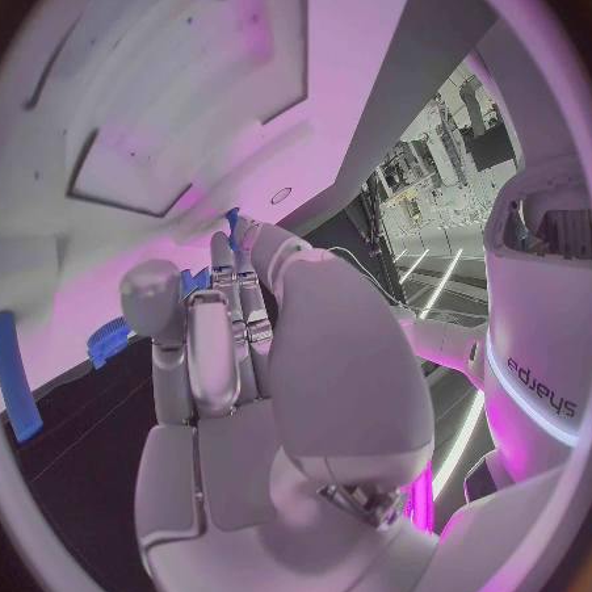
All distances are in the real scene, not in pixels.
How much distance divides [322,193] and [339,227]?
442 millimetres

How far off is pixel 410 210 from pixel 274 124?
11.681 ft

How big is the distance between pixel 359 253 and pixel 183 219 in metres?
0.684

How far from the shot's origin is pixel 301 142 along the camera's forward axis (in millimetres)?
102

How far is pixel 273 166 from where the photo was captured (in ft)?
0.351

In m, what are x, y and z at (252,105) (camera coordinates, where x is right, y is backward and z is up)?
(-0.013, -0.040, 0.046)

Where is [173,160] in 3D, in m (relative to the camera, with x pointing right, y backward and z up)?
(-0.036, -0.039, 0.032)

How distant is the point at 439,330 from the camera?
37.1cm

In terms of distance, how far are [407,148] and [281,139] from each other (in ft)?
11.831

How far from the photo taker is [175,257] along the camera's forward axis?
0.402 ft

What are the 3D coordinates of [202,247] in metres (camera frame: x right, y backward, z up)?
(-0.084, -0.143, 0.035)

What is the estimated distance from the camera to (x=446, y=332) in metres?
0.352

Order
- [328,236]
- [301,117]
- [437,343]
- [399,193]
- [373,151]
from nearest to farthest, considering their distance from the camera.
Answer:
1. [301,117]
2. [373,151]
3. [437,343]
4. [328,236]
5. [399,193]

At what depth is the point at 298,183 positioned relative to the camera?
16.4 cm

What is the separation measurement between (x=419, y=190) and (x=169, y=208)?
367.8 cm

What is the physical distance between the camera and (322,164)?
15.8cm

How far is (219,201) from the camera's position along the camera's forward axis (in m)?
0.101

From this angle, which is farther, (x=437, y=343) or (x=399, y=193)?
(x=399, y=193)

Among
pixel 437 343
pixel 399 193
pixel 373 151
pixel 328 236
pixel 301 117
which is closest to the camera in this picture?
pixel 301 117

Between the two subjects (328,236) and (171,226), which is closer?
(171,226)

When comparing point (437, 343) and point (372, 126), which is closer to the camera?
point (372, 126)

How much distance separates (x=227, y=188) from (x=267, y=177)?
0.033 m

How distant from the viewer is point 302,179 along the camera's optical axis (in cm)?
16.0
